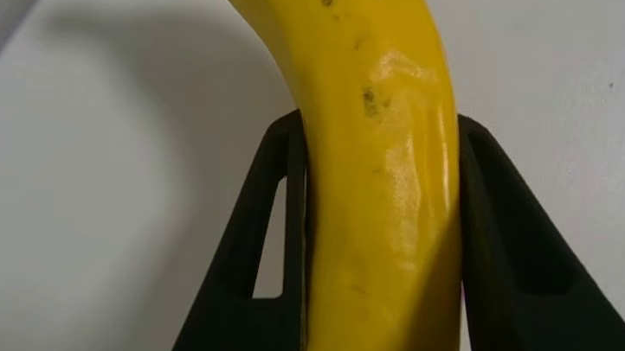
**How far into the scene is the point at (431, 122), counting from the camera? Use mm. Format: JSON**
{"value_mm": 93}

**So how far away from us is the point at (202, 156) in this picture? Use mm. Format: JSON**
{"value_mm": 182}

**I need the actual distance from the point at (114, 297) to the point at (606, 48), not the on-screen one. Use mm. Format: JSON**
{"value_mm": 179}

**Find the depth of the point at (114, 297). Use mm. Format: JSON**
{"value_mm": 178}

**distance camera the point at (606, 48)
Use mm. Format: JSON**
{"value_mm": 181}

**Please determine how far apart the point at (401, 226) and the point at (3, 304) are. Use mm. Format: JSON**
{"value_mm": 147}

**I want the one farther from the camera, the point at (401, 226) or the point at (3, 304). Format: JSON**
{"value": "point at (3, 304)"}

**How far apart, point to point, are the point at (431, 122) and the point at (352, 277)? Use mm. Format: JSON**
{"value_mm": 29}

